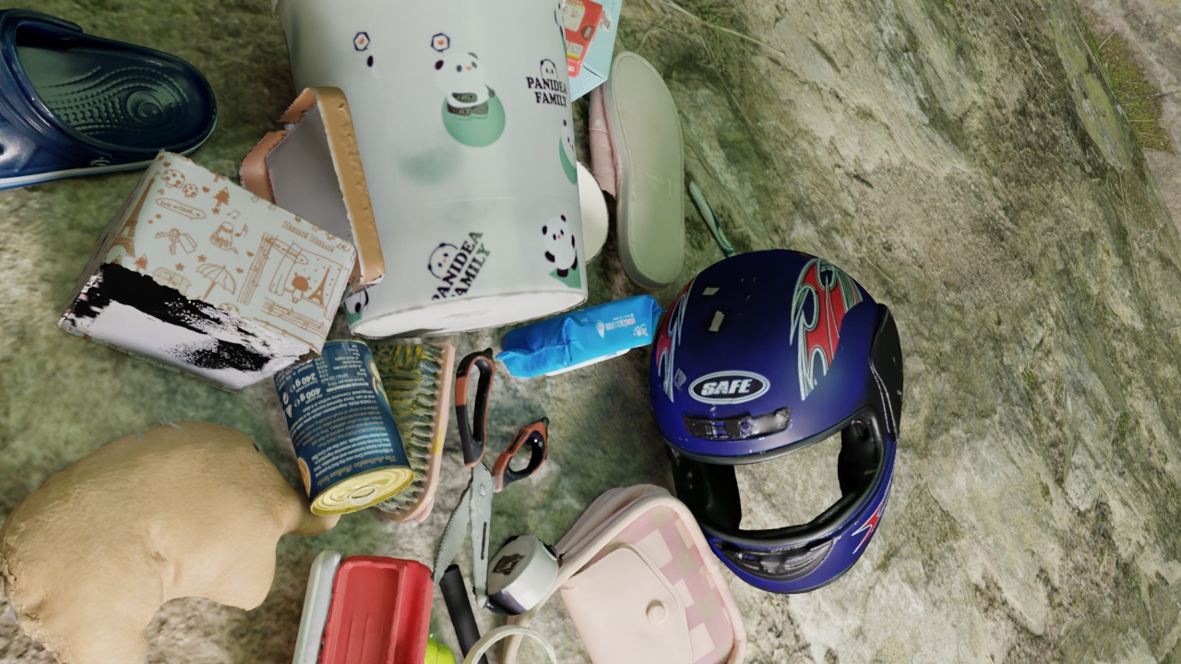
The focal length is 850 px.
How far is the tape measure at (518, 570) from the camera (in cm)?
72.0
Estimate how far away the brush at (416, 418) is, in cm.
68.8
